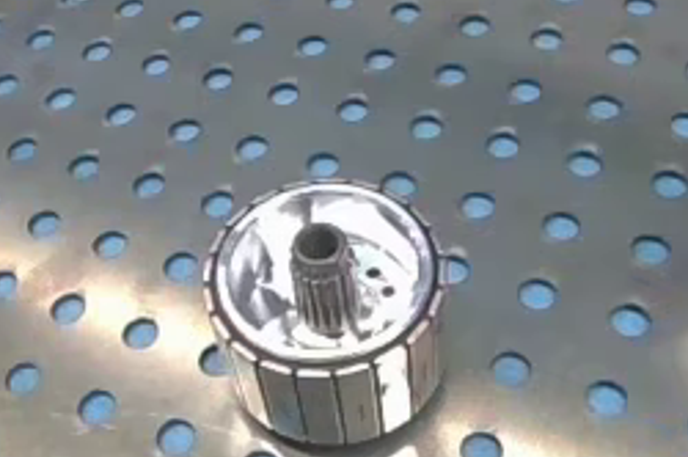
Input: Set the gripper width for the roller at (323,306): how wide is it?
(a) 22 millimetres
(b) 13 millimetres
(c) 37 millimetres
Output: (c)
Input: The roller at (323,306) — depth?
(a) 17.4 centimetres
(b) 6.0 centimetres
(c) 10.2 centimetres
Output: (a)
